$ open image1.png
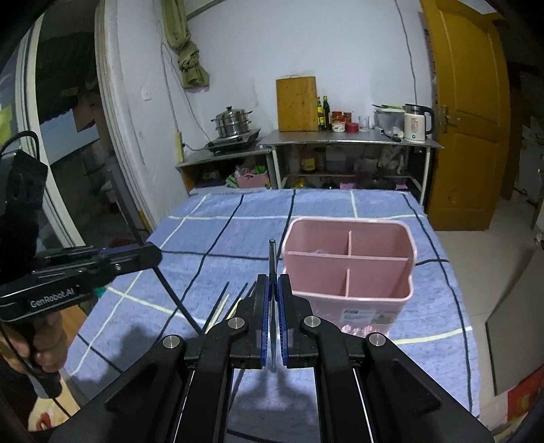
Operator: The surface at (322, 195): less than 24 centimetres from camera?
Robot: No
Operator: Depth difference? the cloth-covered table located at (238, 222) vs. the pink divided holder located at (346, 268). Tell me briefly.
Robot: Looks like 31.9 centimetres.
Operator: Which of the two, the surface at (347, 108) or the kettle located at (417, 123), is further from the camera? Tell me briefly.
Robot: The surface at (347, 108) is further.
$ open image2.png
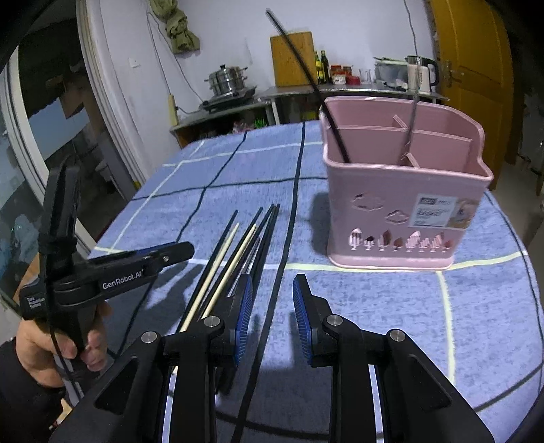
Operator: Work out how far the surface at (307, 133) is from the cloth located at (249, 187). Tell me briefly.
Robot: Around 23.8 centimetres.
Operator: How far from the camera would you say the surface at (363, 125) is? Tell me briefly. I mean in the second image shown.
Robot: I'd estimate 17.9 centimetres.
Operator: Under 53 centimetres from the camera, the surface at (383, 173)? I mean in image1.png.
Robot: No
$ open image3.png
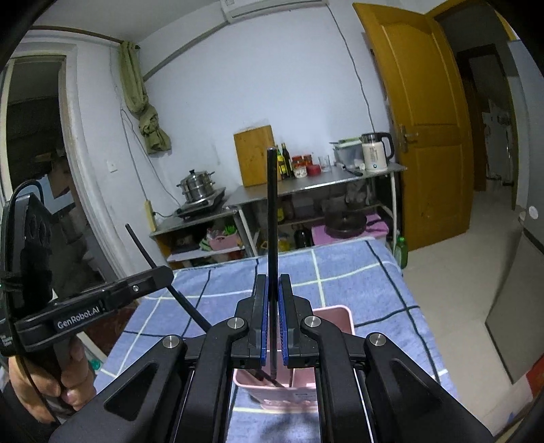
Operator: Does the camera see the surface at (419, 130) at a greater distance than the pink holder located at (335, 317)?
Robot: Yes
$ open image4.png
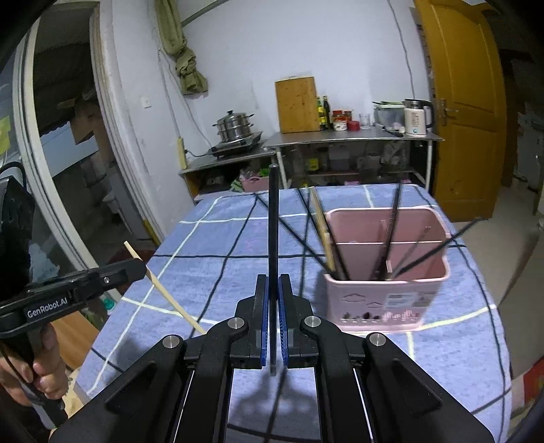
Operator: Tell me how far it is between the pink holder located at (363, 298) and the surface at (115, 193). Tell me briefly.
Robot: Close to 223.5 centimetres.
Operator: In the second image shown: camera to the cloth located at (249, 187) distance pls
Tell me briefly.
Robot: Roughly 33.6 centimetres from the viewpoint.
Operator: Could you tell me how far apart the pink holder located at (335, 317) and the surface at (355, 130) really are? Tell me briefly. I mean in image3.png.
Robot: Roughly 158.2 centimetres.
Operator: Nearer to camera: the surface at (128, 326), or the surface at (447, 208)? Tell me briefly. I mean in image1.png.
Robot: That would be the surface at (128, 326).
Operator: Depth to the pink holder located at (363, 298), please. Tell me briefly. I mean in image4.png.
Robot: Its depth is about 20.8 centimetres.
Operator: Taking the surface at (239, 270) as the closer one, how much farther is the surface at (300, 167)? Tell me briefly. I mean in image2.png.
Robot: It's 12.3 centimetres farther away.
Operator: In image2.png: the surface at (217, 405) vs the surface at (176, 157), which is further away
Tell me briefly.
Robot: The farther one is the surface at (176, 157).
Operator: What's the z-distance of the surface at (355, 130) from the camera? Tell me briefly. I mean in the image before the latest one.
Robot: The surface at (355, 130) sits about 142.2 centimetres away.
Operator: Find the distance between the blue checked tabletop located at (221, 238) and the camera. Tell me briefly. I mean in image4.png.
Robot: The camera is 51.4 centimetres from the blue checked tabletop located at (221, 238).
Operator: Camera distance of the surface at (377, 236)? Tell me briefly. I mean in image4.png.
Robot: Around 25.9 centimetres.
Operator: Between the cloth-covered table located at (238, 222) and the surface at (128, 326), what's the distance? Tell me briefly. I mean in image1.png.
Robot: roughly 37.3 centimetres
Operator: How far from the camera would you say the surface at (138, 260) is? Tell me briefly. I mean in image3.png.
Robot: That's 124.7 centimetres.
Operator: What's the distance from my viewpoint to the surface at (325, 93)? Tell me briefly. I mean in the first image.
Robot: That's 130.3 centimetres.
